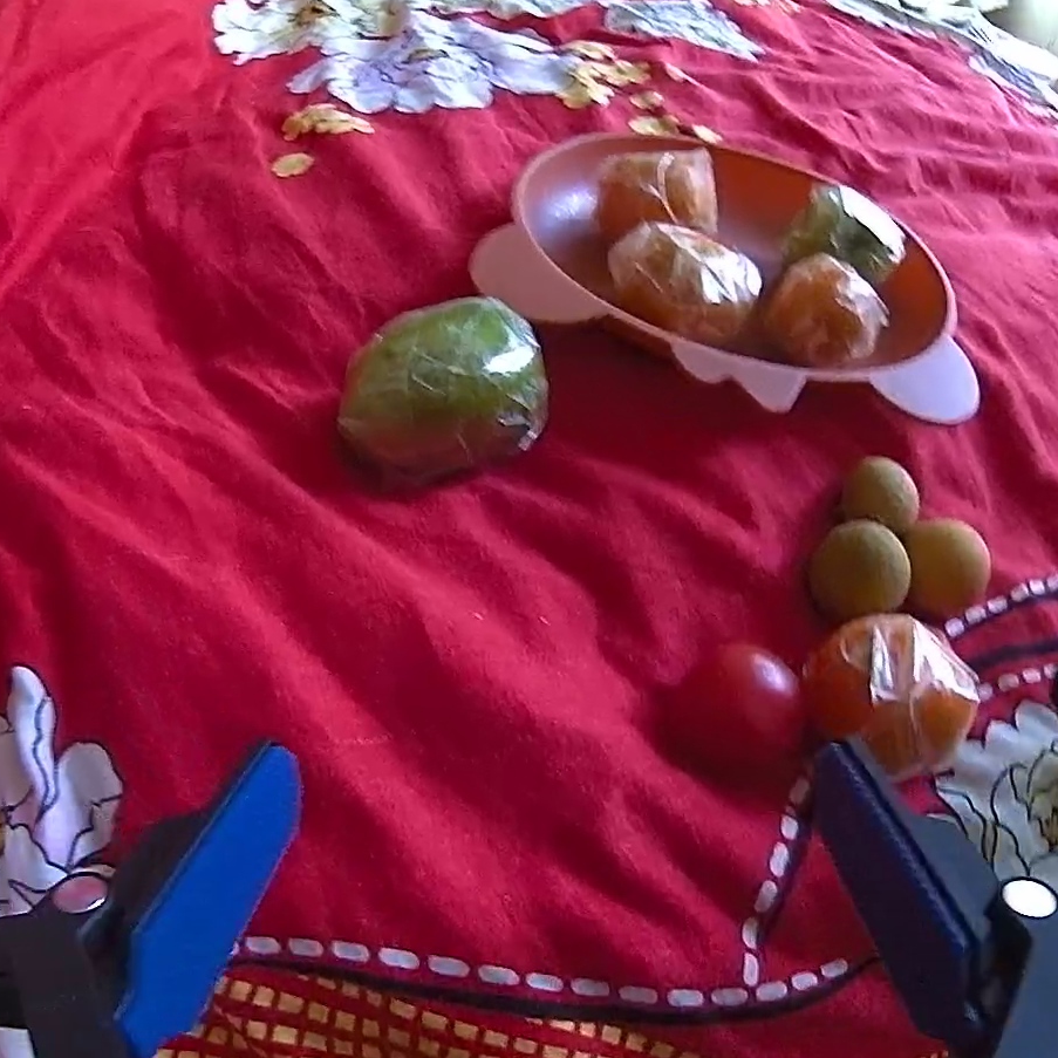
1. To shrink the gap between the wrapped green fruit at pixel 445,394 and the wrapped orange at pixel 892,693, which way in the picture should the wrapped green fruit at pixel 445,394 be slid, left or right?
right
2. Making a two-panel strip of the wrapped orange at pixel 892,693 and the wrapped green fruit at pixel 445,394 arranged as they are in the photo, which panel goes on the left, the wrapped orange at pixel 892,693 or the wrapped green fruit at pixel 445,394?
the wrapped green fruit
3. To centre the red tomato at pixel 736,710 in the photo, should the camera be panned left or right?
right
